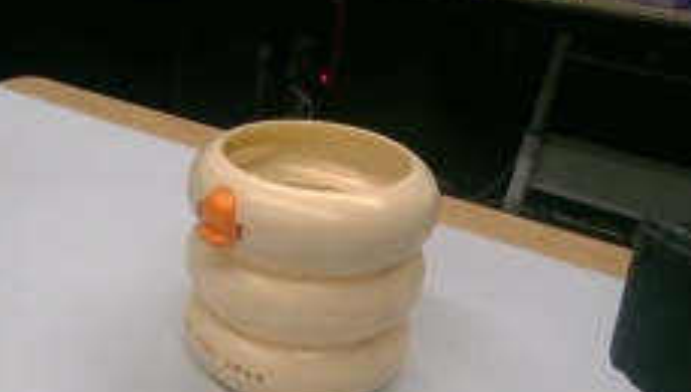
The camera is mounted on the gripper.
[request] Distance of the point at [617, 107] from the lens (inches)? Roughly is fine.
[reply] Depth: 65 inches.
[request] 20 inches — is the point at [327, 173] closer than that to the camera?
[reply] yep
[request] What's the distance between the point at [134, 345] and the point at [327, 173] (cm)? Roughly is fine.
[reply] That's roughly 12 centimetres.
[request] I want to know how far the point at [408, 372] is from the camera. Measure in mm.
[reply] It's about 308 millimetres away.
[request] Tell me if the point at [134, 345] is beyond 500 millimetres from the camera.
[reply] nope
